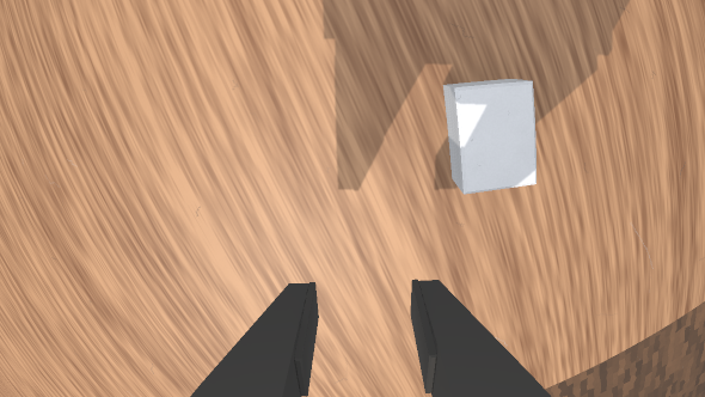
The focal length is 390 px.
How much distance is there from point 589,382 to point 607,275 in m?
1.642

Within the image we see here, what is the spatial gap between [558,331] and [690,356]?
2.073 metres

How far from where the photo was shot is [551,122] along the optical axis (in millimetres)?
156

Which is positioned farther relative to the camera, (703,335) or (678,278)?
(703,335)

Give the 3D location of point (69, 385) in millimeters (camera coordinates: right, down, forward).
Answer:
(-232, 152, 232)

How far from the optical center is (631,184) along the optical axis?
0.537ft

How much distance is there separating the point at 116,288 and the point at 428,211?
18.0 centimetres

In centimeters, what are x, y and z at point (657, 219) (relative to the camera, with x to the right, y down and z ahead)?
(17.0, 1.2, 16.9)

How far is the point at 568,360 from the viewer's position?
202 mm

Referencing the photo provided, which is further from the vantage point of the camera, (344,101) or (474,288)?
(474,288)

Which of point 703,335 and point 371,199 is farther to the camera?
point 703,335

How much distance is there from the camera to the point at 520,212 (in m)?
0.171

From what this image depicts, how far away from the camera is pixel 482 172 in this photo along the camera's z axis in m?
0.141

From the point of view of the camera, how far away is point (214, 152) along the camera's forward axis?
0.545 ft

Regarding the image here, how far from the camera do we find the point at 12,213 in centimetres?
18.2

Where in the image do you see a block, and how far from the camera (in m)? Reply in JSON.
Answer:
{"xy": [491, 134], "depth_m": 0.136}

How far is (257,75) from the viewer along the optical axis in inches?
6.08

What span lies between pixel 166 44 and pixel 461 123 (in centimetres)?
13.0
